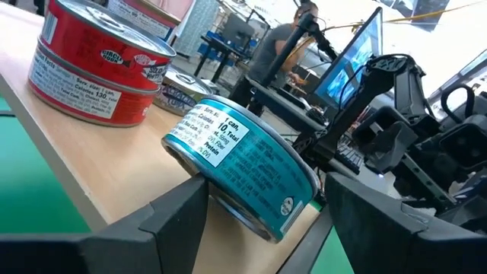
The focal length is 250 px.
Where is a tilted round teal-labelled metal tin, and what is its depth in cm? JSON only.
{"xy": [243, 164], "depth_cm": 10.0}
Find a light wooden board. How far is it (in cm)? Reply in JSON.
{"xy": [62, 159], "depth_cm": 13.0}
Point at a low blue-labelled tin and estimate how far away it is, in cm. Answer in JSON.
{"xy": [183, 90], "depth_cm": 26.2}
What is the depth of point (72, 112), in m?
0.162
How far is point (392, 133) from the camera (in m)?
0.285
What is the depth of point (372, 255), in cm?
7.4
